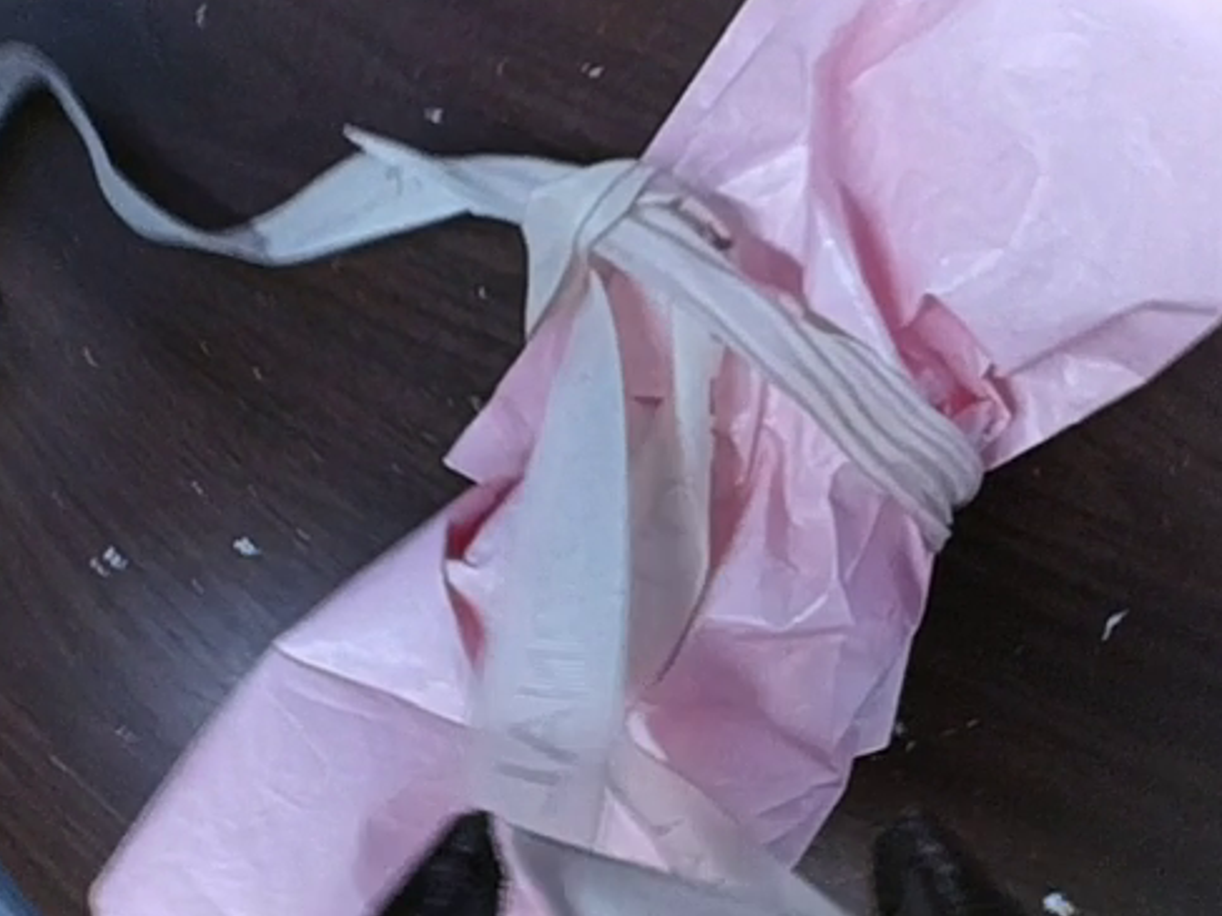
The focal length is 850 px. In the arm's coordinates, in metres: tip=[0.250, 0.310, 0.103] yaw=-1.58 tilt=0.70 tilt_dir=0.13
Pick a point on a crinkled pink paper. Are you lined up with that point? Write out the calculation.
Crinkled pink paper: at (1080, 53)
Going straight down, the gripper lands at: (714, 806)
Offset right in the picture ≈ 0.064 m
Offset up in the picture ≈ 0.111 m
Picture right, in the arm's axes = (cos(yaw), sin(yaw)) = (cos(-1.58), sin(-1.58)) = (-0.009, -1.000)
Picture up, in the arm's axes = (-sin(yaw), cos(yaw)) = (1.000, -0.009)
Move = offset right × picture right + offset up × picture up = 0.064 × (-0.009, -1.000) + 0.111 × (1.000, -0.009) = (0.110, -0.065) m
Goal = tip + move = (0.250, 0.310) + (0.110, -0.065) = (0.360, 0.245) m
Length of the move = √(0.110² + (-0.065)²) = 0.128 m
Lined up (within 0.02 m)? 0.128 ≥ 0.02, so no
